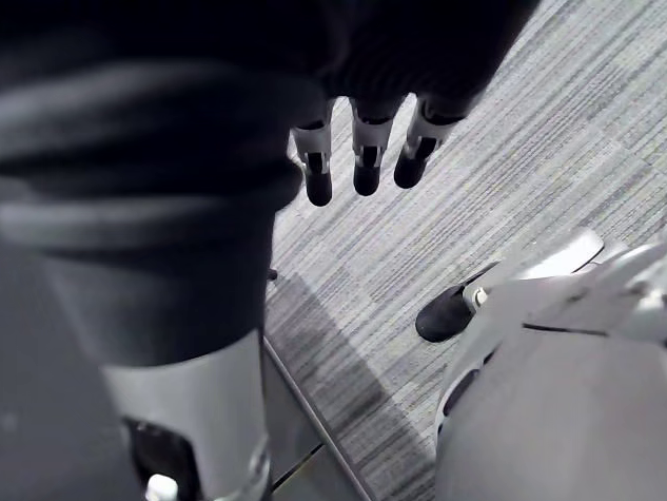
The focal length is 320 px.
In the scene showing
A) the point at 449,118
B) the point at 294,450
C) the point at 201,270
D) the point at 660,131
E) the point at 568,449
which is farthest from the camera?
the point at 660,131

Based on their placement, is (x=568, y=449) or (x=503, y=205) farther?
(x=503, y=205)

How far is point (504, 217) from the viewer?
57.5cm

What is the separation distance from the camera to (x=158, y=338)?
5.5 centimetres

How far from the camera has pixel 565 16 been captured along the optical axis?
579 mm

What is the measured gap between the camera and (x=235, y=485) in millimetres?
71

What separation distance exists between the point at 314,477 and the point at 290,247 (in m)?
0.48

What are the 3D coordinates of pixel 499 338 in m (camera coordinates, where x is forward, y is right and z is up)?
(0.165, 0.085, -0.045)

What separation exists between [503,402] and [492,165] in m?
0.58

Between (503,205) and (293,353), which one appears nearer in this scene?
(503,205)

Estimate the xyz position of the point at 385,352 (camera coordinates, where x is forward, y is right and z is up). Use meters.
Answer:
(0.604, 0.097, -0.194)

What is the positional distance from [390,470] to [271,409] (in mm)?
368

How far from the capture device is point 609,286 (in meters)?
0.12

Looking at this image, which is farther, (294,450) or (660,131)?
(660,131)

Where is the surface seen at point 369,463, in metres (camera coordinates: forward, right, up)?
(0.586, 0.066, -0.398)

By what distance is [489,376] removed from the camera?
5.10 inches

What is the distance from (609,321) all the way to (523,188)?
0.55 meters

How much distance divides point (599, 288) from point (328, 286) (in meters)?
0.57

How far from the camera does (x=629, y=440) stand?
0.07 metres

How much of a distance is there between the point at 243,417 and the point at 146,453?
0.02 m

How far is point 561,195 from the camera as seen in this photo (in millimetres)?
552

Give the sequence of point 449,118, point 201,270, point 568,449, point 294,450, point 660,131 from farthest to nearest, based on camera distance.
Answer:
point 660,131
point 294,450
point 449,118
point 568,449
point 201,270

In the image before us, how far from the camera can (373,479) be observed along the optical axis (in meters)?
0.58
